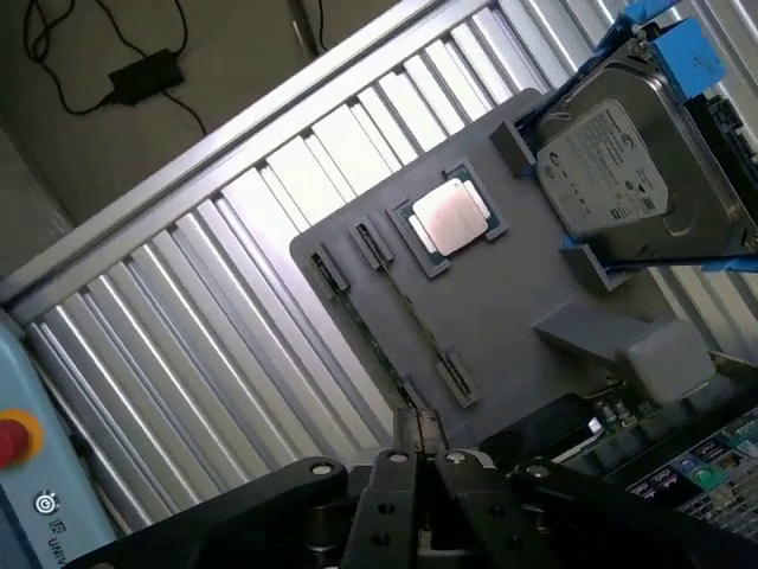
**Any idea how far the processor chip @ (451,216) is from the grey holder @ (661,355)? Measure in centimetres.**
15.8 centimetres

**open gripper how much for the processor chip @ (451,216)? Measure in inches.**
1.9 inches

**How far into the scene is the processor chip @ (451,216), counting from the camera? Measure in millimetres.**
313 millimetres

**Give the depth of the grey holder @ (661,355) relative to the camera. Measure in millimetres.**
192 millimetres

